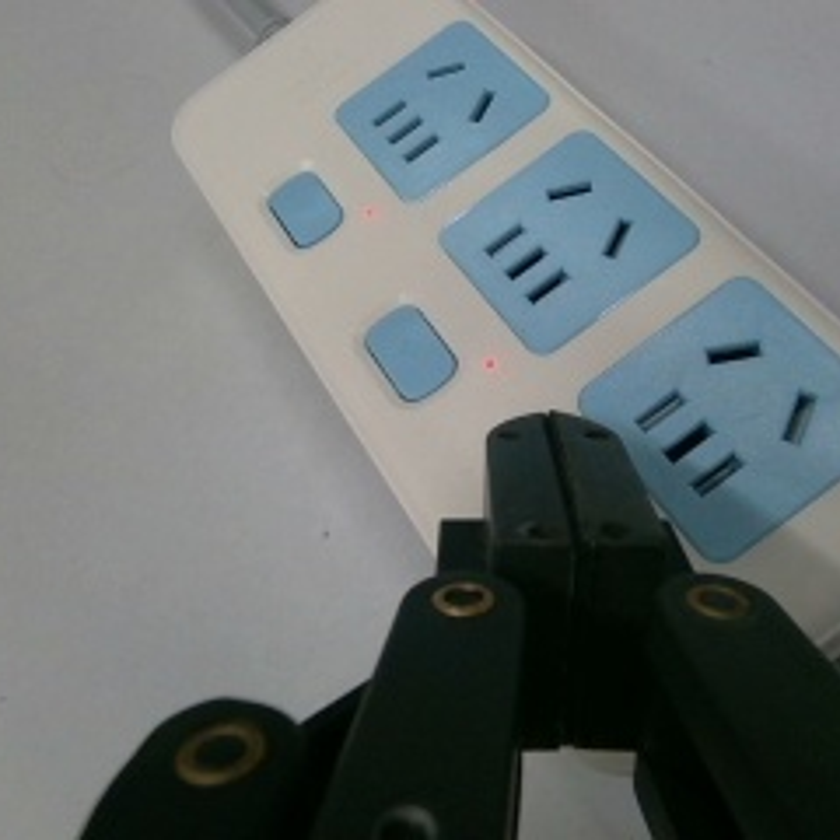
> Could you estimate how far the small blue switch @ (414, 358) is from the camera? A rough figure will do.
13 cm.
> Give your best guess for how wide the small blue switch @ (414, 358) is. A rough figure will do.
1 cm
